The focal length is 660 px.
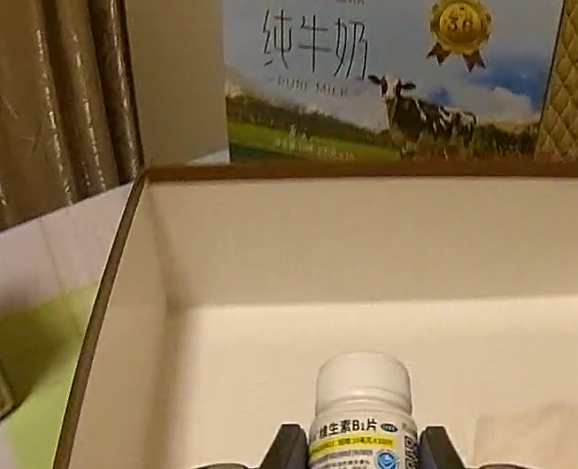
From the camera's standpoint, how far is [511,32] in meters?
0.45

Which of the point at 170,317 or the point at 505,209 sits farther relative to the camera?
the point at 170,317

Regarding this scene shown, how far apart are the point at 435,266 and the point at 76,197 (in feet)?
3.98

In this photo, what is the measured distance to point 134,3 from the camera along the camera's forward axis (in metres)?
1.25

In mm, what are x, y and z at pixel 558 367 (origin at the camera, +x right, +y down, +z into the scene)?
(180, 88, 409)

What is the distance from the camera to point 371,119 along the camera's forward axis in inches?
21.27

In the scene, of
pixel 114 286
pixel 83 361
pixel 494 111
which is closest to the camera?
pixel 83 361

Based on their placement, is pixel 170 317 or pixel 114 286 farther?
pixel 170 317

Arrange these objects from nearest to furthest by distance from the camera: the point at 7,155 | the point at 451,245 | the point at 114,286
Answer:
the point at 114,286 < the point at 451,245 < the point at 7,155

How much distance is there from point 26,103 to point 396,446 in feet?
4.54

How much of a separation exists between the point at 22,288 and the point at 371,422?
0.42 metres

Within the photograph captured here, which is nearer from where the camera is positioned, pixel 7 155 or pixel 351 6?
pixel 351 6

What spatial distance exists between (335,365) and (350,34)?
0.40 meters

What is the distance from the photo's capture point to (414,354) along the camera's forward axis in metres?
0.43

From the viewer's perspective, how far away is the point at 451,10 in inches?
18.06

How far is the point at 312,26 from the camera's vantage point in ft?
1.69

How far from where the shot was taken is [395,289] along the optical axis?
0.46 meters

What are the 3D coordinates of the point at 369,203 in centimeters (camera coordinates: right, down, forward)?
(5.0, -2.0, 41.2)

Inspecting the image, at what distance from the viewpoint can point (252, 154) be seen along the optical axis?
612 millimetres

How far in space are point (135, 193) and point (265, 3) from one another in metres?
0.22

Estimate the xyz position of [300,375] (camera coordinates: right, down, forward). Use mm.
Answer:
(7, 90, 417)

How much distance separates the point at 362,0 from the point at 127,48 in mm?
1006

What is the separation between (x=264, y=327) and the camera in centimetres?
45.2
